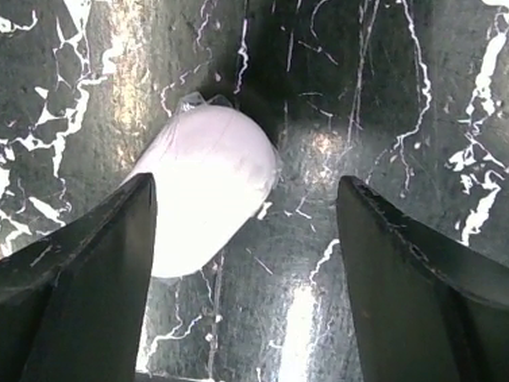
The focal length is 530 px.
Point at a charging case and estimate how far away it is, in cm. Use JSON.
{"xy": [204, 181], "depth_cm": 16.1}
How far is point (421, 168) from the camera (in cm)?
17.7
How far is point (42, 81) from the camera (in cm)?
18.0
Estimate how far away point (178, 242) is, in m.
0.17
